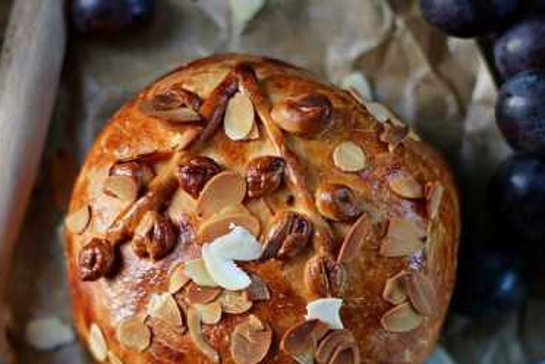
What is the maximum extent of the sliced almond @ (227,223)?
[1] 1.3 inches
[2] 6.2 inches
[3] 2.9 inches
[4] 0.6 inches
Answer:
[4]
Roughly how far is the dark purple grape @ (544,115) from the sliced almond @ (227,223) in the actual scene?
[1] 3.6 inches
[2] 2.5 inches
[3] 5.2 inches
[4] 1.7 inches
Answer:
[1]
